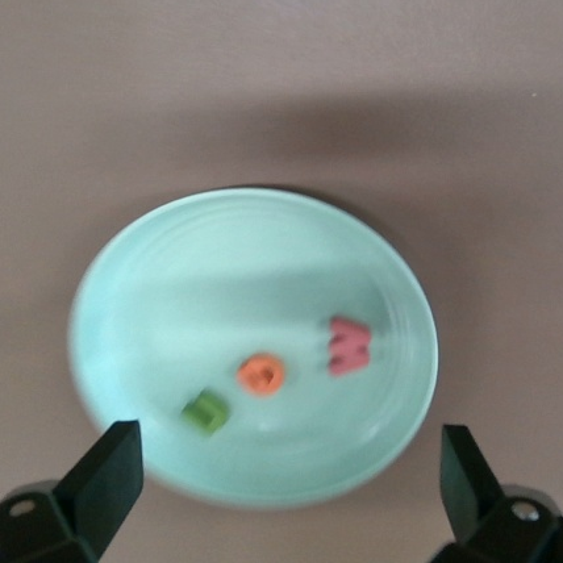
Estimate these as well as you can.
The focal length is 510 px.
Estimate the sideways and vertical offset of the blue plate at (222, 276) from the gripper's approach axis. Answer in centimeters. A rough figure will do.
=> 5 cm to the left; 3 cm up
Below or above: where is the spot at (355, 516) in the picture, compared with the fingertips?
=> below
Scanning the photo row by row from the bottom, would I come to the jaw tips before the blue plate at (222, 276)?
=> yes
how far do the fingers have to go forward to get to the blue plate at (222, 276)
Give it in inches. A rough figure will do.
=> 5 in
